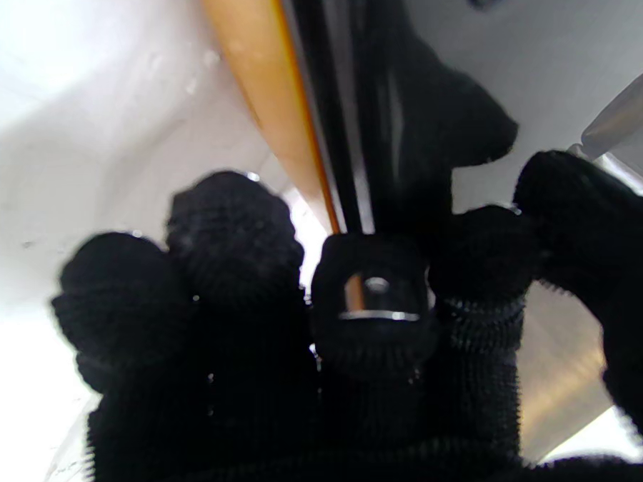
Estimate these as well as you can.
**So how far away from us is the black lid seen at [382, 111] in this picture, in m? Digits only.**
0.071

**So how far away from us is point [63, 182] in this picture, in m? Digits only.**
0.117

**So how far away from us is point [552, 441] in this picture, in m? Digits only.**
0.304

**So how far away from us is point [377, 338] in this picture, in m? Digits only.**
0.071

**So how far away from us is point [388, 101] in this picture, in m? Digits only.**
0.070

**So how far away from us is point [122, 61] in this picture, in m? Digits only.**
0.102

